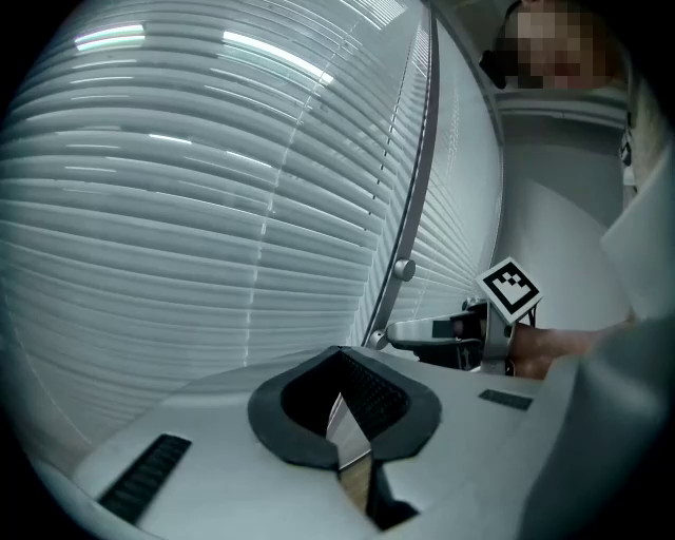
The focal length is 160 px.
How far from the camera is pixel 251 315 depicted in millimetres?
156

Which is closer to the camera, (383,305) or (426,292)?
(383,305)

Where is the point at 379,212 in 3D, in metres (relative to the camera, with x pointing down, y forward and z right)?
(-0.082, 0.215, 0.059)

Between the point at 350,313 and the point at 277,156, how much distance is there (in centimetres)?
22.3

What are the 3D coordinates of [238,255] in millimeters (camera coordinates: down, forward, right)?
(-13, 135, -92)

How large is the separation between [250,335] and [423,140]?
369mm

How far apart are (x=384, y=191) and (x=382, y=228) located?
5.4 centimetres

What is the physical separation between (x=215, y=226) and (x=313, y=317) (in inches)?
6.06

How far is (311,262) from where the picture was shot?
18.2 cm

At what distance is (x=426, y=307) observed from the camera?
15.60 inches

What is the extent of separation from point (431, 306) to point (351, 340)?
0.303m

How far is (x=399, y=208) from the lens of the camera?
21.5cm

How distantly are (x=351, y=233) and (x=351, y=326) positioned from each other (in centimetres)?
14.6

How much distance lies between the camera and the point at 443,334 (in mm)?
149

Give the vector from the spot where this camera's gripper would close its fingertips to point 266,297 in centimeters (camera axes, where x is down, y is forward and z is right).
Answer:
(-2.3, 5.1, -8.4)

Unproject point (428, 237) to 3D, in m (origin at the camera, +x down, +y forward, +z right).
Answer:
(-0.069, 0.308, 0.194)

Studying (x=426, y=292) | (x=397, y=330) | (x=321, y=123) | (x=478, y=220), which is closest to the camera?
(x=321, y=123)

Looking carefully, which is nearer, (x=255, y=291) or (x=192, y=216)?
(x=192, y=216)

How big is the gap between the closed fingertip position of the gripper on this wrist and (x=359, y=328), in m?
0.142

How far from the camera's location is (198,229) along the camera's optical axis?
4.28 inches

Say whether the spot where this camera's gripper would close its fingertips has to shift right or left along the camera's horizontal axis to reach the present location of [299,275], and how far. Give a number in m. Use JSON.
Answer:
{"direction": "left", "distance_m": 0.051}

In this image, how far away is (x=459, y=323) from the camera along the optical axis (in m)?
0.145

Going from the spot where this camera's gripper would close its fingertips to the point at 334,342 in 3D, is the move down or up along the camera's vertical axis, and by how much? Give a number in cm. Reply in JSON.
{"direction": "down", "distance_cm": 6.1}

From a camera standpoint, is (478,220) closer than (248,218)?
No

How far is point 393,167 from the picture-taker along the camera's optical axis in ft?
0.676

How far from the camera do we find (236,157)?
0.108 meters

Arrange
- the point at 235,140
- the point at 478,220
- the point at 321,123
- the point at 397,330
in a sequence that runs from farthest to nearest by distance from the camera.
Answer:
the point at 478,220 → the point at 397,330 → the point at 321,123 → the point at 235,140
